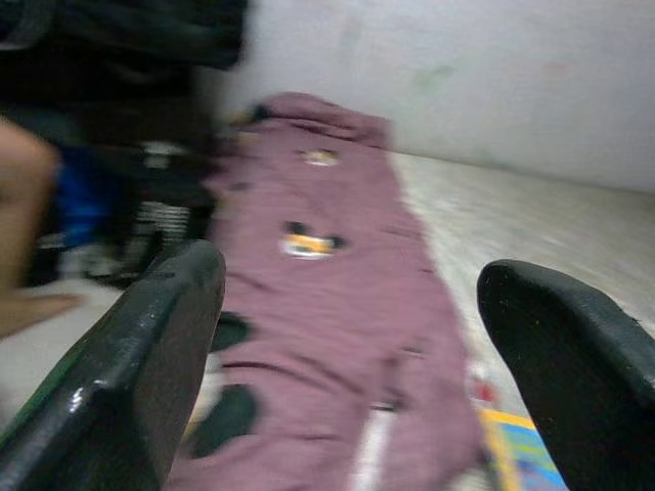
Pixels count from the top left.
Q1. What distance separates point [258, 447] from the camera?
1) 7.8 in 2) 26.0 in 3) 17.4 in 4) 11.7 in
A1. 3

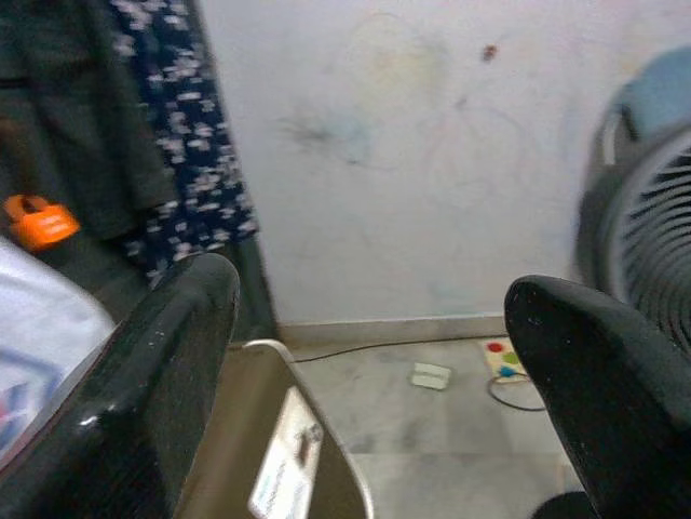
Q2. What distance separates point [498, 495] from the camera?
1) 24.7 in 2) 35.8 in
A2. 2

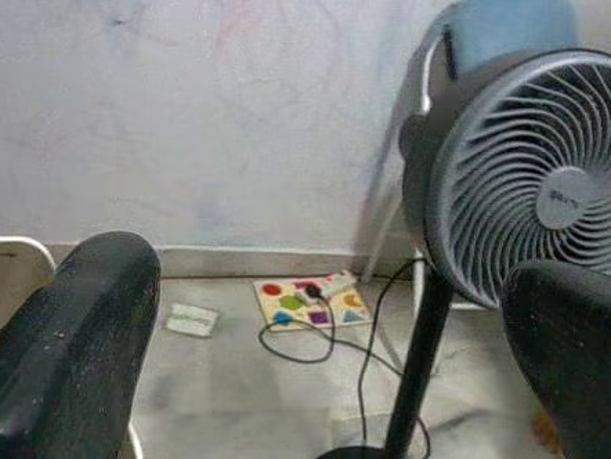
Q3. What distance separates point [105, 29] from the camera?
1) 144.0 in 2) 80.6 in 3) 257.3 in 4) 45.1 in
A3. 4

